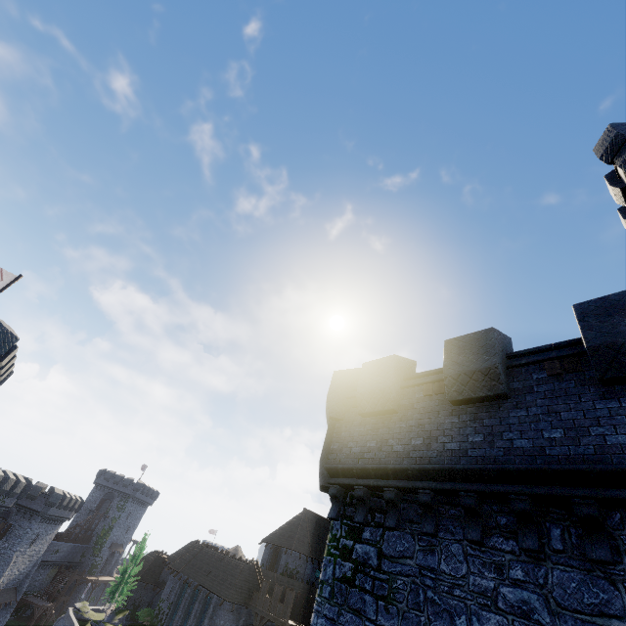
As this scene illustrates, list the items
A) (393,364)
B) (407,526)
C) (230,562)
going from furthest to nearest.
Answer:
(230,562)
(393,364)
(407,526)

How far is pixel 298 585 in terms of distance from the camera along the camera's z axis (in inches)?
1515

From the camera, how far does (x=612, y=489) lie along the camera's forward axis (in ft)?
17.1

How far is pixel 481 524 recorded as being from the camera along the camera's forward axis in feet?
21.1

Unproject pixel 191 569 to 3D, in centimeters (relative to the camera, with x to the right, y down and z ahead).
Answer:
(-1509, 3181, 3878)

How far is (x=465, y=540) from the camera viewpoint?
654 centimetres

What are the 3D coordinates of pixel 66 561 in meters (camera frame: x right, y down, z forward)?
(-46.09, 46.45, 58.41)

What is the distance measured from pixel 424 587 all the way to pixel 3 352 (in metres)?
23.3

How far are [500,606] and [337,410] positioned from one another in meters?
6.10

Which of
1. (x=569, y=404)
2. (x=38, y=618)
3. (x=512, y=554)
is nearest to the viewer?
(x=512, y=554)

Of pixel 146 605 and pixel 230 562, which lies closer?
pixel 230 562

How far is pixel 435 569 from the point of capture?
21.6ft

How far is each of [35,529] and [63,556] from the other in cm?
1783

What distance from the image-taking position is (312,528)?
151 feet

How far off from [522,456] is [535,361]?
2.18 m

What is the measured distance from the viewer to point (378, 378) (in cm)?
991

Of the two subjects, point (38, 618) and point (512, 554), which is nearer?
point (512, 554)

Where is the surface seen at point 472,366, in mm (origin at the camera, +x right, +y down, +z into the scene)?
(3968, 1323, 7766)

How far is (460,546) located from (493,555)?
2.15 ft

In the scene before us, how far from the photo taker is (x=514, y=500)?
6.09m

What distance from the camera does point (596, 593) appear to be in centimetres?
491

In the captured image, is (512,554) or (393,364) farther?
(393,364)

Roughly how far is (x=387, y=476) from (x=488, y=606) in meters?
3.02
